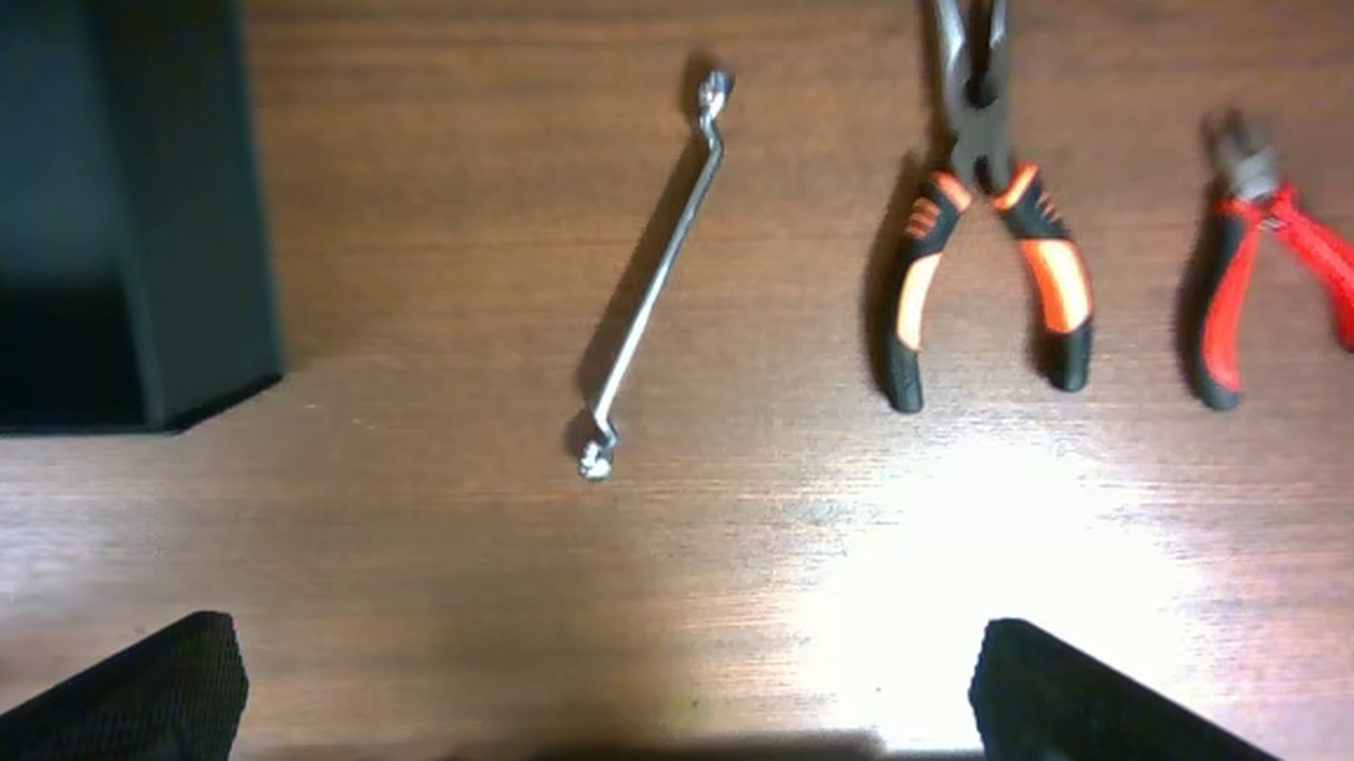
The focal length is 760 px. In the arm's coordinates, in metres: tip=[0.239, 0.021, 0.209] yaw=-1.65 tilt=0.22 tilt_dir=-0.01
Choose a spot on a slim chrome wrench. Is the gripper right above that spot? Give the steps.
Slim chrome wrench: pixel (715, 87)
Spot straight below the gripper: (618, 351)
Gap right in the image ≈ 0.035 m
Gap up in the image ≈ 0.101 m
Image right, in the arm's axes = (cos(yaw), sin(yaw)) = (cos(-1.65), sin(-1.65)) = (-0.079, -0.997)
Image up, in the arm's axes = (-sin(yaw), cos(yaw)) = (0.997, -0.079)
Move = gap right × image right + gap up × image up = 0.035 × (-0.079, -0.997) + 0.101 × (0.997, -0.079) = (0.098, -0.043) m
Target = tip + move = (0.239, 0.021) + (0.098, -0.043) = (0.337, -0.022) m
Length of the move = √(0.098² + (-0.043)²) = 0.107 m
Lined up (within 0.02 m)? 0.107 ≥ 0.02, so no
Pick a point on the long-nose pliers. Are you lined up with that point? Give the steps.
Long-nose pliers: pixel (975, 113)
Spot straight below the gripper: (618, 351)
Gap right in the image ≈ 0.133 m
Gap up in the image ≈ 0.093 m
Image right, in the arm's axes = (cos(yaw), sin(yaw)) = (cos(-1.65), sin(-1.65)) = (-0.079, -0.997)
Image up, in the arm's axes = (-sin(yaw), cos(yaw)) = (0.997, -0.079)
Move = gap right × image right + gap up × image up = 0.133 × (-0.079, -0.997) + 0.093 × (0.997, -0.079) = (0.082, -0.140) m
Target = tip + move = (0.239, 0.021) + (0.082, -0.140) = (0.321, -0.119) m
Length of the move = √(0.082² + (-0.140)²) = 0.162 m
Lined up (within 0.02 m)? 0.162 ≥ 0.02, so no
